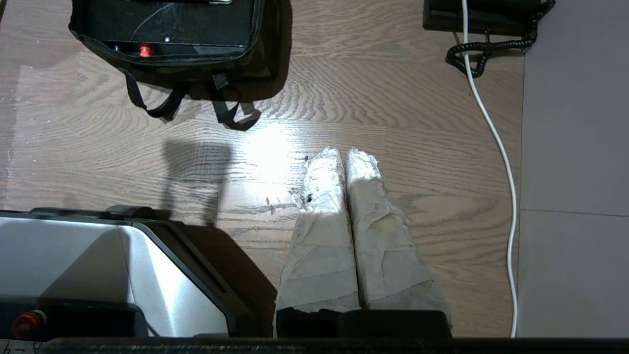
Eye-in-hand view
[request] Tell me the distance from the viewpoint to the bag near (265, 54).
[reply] 55.1 centimetres
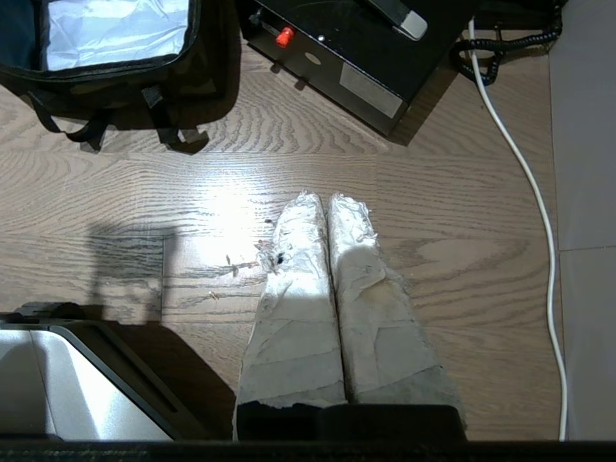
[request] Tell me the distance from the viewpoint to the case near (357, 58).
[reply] 51.5 centimetres
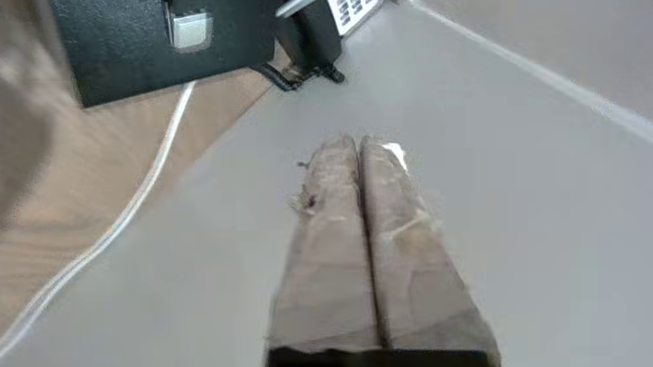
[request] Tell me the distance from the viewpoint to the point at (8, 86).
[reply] 37.8 centimetres
